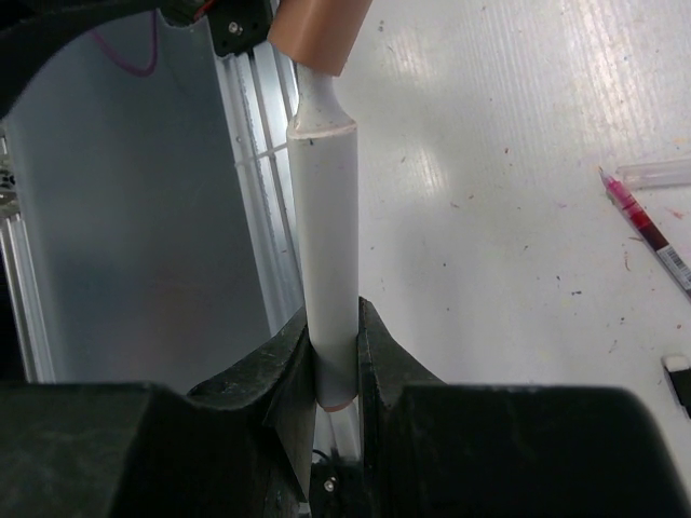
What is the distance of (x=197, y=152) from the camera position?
456 millimetres

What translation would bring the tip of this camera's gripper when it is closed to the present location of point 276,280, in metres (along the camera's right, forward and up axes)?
(-0.070, 0.270, -0.005)

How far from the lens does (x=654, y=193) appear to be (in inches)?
10.87

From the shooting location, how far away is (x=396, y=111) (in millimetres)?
353

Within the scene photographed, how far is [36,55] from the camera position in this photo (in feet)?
0.33

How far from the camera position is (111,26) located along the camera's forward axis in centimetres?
50.5

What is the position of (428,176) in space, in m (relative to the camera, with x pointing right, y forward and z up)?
(0.060, 0.345, 0.065)

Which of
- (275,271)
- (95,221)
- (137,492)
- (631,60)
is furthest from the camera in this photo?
(95,221)

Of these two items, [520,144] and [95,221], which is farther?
[95,221]

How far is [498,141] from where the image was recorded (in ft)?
1.04

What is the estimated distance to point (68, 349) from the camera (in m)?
0.59

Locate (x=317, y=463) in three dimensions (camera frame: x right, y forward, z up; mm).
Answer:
(-34, 407, -200)

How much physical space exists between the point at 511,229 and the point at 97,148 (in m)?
0.51

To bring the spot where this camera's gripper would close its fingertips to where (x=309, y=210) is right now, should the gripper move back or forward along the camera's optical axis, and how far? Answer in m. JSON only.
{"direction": "back", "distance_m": 0.069}

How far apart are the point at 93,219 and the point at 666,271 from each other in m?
0.61

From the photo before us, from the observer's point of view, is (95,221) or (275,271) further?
(95,221)

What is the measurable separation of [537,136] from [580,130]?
2.8 centimetres

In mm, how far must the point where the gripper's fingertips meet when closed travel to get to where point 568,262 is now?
222

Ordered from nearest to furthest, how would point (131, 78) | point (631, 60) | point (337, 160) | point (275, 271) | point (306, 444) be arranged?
point (337, 160) → point (306, 444) → point (631, 60) → point (275, 271) → point (131, 78)

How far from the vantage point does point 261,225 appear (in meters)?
0.42

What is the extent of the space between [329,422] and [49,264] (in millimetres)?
482

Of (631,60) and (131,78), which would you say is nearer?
(631,60)

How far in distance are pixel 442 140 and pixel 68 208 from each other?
1.691ft

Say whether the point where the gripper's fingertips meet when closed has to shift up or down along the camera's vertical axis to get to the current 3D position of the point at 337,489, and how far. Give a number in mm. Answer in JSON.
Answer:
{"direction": "down", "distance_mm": 199}

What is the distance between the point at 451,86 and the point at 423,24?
0.189ft

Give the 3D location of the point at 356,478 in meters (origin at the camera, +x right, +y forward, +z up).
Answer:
(0.000, 0.064, -0.034)

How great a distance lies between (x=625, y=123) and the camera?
0.28 metres
